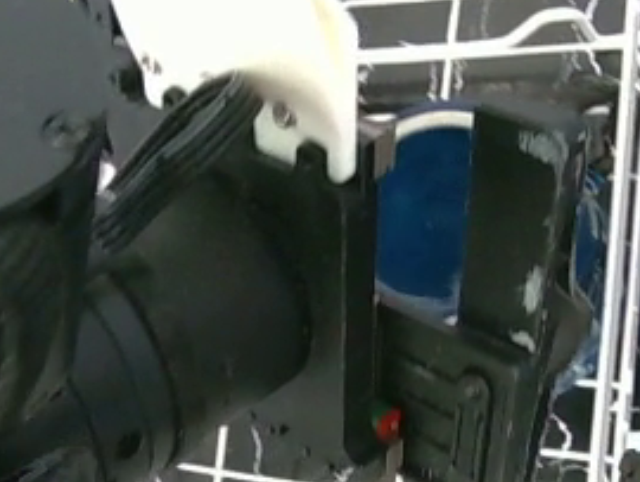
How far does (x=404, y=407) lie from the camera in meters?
0.218

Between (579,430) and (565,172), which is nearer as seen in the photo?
(565,172)

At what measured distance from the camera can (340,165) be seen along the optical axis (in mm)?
180

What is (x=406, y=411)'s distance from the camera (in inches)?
8.57

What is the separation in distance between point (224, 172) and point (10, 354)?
93mm

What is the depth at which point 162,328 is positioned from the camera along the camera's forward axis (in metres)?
0.174

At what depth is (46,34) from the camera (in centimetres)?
11.2

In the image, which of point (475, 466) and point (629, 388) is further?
point (629, 388)

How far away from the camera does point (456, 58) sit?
0.439m

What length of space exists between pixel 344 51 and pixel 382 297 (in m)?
0.064

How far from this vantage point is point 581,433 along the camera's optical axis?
0.368 metres

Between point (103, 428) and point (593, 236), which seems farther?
point (593, 236)

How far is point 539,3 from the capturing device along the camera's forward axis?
0.428 metres

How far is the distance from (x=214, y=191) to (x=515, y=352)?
71 mm

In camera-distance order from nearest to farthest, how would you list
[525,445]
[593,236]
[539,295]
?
[539,295] → [525,445] → [593,236]

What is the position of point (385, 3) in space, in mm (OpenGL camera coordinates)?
(32, 114, -466)

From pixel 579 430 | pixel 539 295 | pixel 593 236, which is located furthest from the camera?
pixel 579 430

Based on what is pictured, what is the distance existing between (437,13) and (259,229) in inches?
11.31

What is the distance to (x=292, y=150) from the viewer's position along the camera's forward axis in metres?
0.186

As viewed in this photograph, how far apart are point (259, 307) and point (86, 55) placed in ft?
0.284

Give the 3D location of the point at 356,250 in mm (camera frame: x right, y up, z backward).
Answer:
(7, -2, -187)

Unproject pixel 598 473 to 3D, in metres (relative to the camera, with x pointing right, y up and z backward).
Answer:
(0.079, -0.066, -0.255)

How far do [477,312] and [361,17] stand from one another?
30.1 cm
